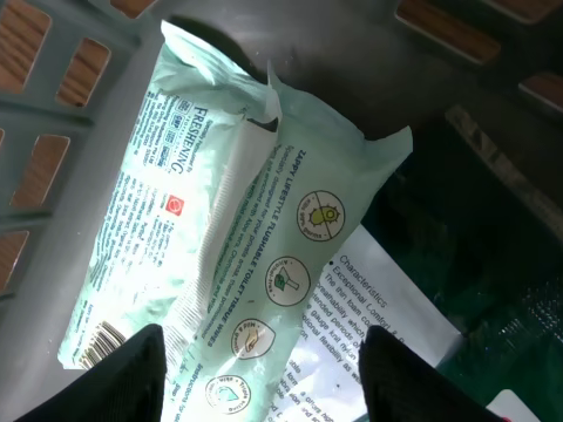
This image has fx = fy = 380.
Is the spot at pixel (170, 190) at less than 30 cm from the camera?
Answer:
Yes.
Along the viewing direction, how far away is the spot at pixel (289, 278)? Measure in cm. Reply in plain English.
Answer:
The picture puts the spot at pixel (289, 278) at a depth of 9.9 cm.
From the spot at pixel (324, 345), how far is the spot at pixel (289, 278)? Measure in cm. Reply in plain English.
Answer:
The vector from the spot at pixel (324, 345) to the spot at pixel (289, 278) has a length of 3.6 cm.
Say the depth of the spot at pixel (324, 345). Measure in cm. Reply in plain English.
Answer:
Along the camera's viewing axis, the spot at pixel (324, 345) is 12.2 cm out.
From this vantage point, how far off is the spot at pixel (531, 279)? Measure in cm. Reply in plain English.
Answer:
The depth of the spot at pixel (531, 279) is 11.4 cm.
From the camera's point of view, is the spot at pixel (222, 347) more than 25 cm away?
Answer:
No.
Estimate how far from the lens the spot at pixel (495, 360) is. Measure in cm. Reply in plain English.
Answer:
The range from the camera to the spot at pixel (495, 360) is 11.7 cm.
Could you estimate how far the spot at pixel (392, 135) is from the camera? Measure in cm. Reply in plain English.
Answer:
The spot at pixel (392, 135) lies at roughly 10.8 cm from the camera.
